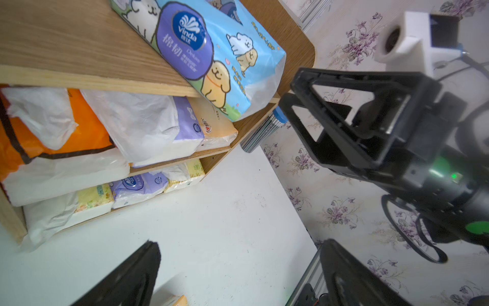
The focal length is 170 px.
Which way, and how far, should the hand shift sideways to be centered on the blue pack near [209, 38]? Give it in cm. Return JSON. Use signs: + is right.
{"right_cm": -2.5}

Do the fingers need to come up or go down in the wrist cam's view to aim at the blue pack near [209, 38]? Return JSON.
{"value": "up"}

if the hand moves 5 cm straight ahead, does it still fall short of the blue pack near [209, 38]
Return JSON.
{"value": true}

